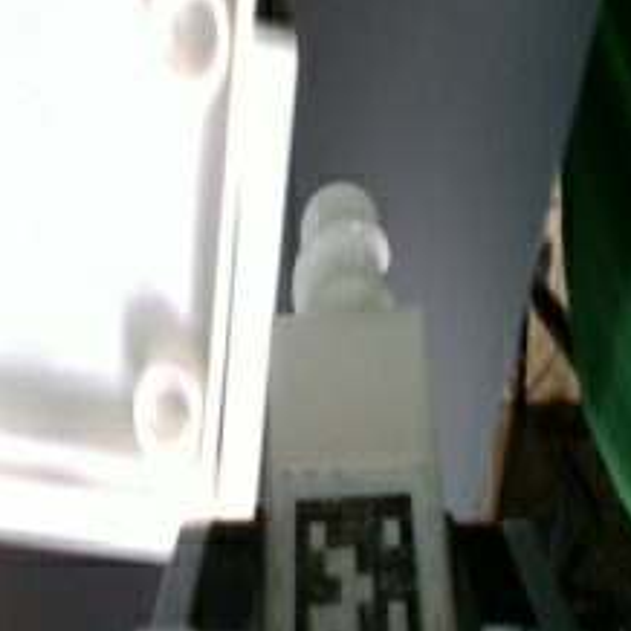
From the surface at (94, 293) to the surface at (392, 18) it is 169 mm.
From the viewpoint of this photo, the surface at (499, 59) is 228 mm away.
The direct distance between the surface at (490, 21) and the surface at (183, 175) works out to 157 mm.
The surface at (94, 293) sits 239 mm from the camera.
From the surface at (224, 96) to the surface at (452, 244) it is 129 mm.
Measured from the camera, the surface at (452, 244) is 251 mm away.
